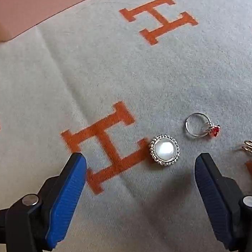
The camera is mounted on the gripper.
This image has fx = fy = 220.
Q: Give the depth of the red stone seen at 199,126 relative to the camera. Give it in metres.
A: 0.137 metres
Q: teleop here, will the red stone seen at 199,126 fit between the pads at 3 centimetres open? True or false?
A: true
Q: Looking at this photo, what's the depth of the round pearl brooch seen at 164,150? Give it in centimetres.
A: 12.9 centimetres
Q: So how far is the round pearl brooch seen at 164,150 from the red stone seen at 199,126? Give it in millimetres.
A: 28 millimetres
